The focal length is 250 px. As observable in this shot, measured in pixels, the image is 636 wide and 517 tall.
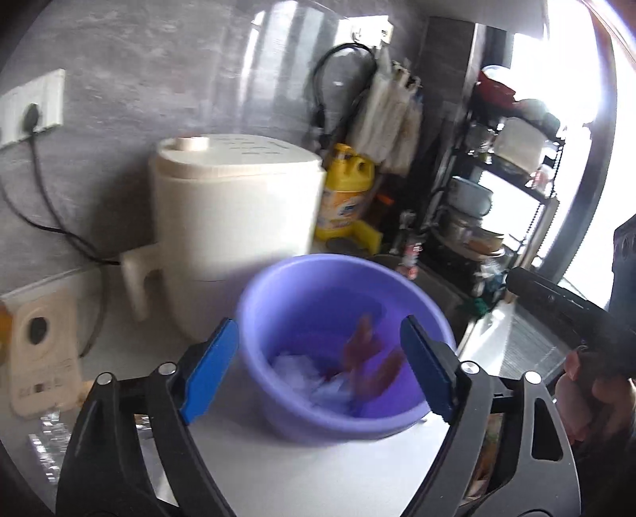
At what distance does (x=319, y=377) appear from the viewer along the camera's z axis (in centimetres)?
28.6

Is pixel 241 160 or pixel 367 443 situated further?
pixel 367 443

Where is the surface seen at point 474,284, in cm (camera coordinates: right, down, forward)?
(41.2, 7.6, 54.4)

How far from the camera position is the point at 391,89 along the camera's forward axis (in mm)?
465

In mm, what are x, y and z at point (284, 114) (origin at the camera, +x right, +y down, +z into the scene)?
(-64, -278, 424)

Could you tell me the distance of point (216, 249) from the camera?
22.6cm

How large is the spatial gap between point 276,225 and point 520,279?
0.231 meters

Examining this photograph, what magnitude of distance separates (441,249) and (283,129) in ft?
1.633

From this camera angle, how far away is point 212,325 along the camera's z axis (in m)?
0.282

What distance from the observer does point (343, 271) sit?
0.919 ft

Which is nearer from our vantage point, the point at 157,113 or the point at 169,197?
the point at 169,197

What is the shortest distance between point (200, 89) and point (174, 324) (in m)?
0.375

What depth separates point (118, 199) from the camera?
29.3 centimetres

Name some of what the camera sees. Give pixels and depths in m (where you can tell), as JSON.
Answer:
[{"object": "white cooker", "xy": [235, 223], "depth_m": 0.221}, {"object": "blurred brown scrap", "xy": [366, 358]}, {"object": "white trash", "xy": [294, 368], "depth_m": 0.282}, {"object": "purple bucket", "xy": [346, 422], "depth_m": 0.124}, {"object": "desk", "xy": [278, 469]}]

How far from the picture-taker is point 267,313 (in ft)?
0.767

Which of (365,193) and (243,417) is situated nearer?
(243,417)

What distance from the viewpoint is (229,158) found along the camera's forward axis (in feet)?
0.690

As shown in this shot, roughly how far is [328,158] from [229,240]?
38.6 centimetres
